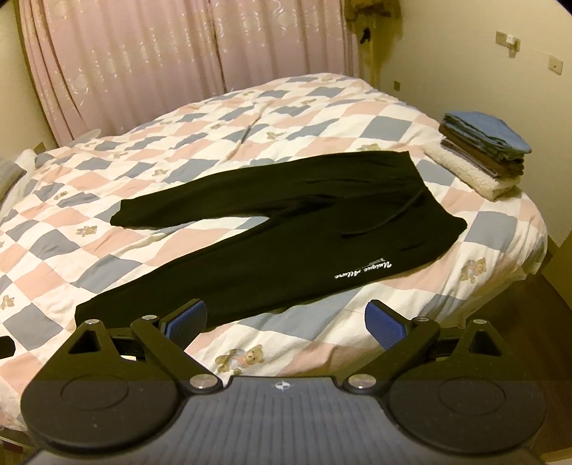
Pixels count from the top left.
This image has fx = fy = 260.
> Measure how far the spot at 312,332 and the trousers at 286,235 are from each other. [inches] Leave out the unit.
8.2
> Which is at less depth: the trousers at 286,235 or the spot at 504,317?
trousers at 286,235
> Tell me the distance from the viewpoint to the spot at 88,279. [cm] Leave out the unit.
55.5
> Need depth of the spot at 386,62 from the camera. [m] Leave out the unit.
1.943
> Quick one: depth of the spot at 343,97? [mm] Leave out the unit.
1124
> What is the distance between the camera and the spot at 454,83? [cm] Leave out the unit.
138.3
